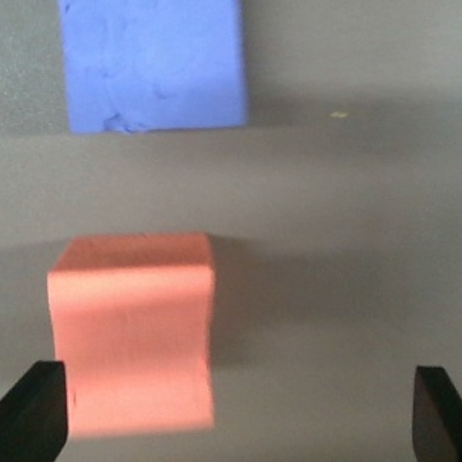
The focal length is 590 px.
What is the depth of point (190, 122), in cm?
21.3
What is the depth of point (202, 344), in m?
0.222
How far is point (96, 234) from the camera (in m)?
0.269
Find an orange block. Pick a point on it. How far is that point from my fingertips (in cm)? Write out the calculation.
Where the fingertips would meet: pixel (241, 399), depth ≈ 16.4 cm
Orange block: pixel (132, 333), depth ≈ 21.5 cm
Ahead = object depth - fingertip depth = 21.5 - 16.4 = 5.1 cm
Right of the fingertips ≈ -4.3 cm
Down from the fingertips ≈ -0.5 cm
Distance = √(ahead² + right² + down²) = √(5.1² + (-4.3)² + (-0.5)²) = 6.7 cm
